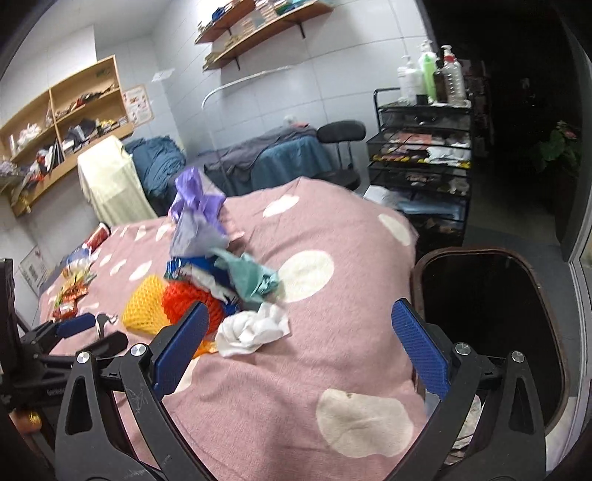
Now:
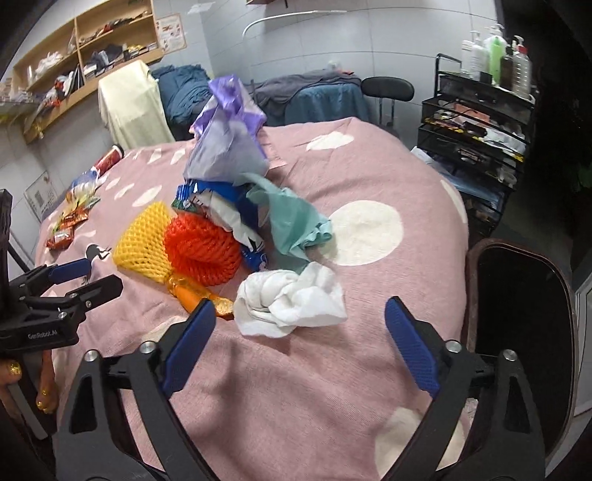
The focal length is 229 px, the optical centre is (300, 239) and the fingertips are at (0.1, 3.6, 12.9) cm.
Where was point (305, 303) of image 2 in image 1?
[259, 329]
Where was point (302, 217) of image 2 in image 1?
[253, 273]
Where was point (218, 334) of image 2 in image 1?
[207, 359]
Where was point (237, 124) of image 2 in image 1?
[199, 217]
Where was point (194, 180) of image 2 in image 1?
[177, 257]
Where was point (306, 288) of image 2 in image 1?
[260, 320]
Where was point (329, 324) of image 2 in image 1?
[276, 339]
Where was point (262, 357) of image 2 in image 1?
[236, 368]
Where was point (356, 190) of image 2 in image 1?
[299, 244]
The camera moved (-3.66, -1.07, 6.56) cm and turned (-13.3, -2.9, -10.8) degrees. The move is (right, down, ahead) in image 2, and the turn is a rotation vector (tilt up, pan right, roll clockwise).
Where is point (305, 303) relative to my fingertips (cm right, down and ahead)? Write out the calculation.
Match in image 1: (259, 329)
Lens distortion: too large to triangulate
Depth by eye ≈ 12.2 cm
Right of the camera = (x − centre x) × depth ÷ focal length = (305 − 300) × 12.2 ÷ 229 = 0.3 cm
Down from the camera = (y − centre y) × depth ÷ focal length = (303 − 239) × 12.2 ÷ 229 = 3.4 cm
Offset = (right, down, depth) − fingertips = (0.3, 3.4, 12.2) − (0.1, 3.6, 12.9) = (0.2, -0.2, -0.7) cm
Between the fingers? yes
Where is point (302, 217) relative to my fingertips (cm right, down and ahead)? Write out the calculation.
Match in image 1: (253, 273)
Lens distortion: small
With the camera's turn undone = (253, 273) rotated by (13.3, 2.9, 10.8) degrees = (265, 212)
Shift in x = 265 − 302 = -37 px
Pixels from centre = 265 − 300 = -35 px
Depth = (focal length × move right − pixels from centre × move ahead) ÷ shift = (229 × (-3.66) − (-35) × 6.56) ÷ (-37) = (-838.14 − (-229.6)) ÷ (-37) = -608.54 ÷ (-37) = 16.4 cm
Right of the camera = (x − centre x) × depth ÷ focal length = (302 − 300) × 16.4 ÷ 229 = 0.1 cm
Down from the camera = (y − centre y) × depth ÷ focal length = (217 − 239) × 16.4 ÷ 229 = -1.6 cm
Offset = (right, down, depth) − fingertips = (0.1, -1.6, 16.4) − (0.1, 3.6, 12.9) = (0.0, -5.2, 3.5) cm
Between the fingers? no
